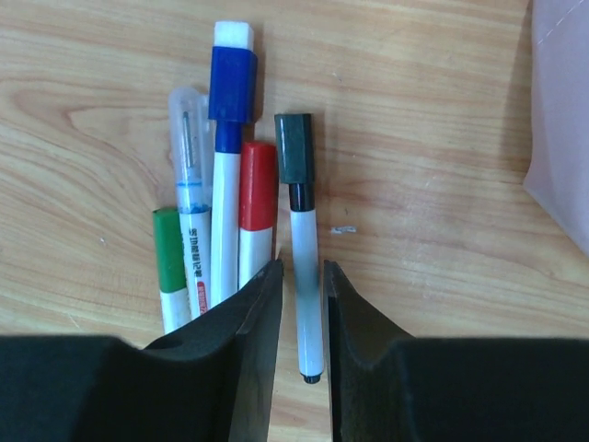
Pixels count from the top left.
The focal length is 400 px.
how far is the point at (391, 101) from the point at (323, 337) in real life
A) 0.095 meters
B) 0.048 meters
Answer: A)
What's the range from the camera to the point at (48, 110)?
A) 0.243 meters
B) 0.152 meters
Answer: B)
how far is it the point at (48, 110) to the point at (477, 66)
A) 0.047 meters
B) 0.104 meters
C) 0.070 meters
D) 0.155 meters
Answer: D)
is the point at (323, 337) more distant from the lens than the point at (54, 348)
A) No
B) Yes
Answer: B)
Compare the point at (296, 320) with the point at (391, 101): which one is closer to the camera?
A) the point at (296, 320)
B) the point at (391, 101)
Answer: B)
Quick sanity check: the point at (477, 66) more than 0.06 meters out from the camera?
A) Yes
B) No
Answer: A)
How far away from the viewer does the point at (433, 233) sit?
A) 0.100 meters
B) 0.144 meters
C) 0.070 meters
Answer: B)
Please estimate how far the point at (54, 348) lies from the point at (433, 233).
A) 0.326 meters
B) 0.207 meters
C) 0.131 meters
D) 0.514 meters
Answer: C)
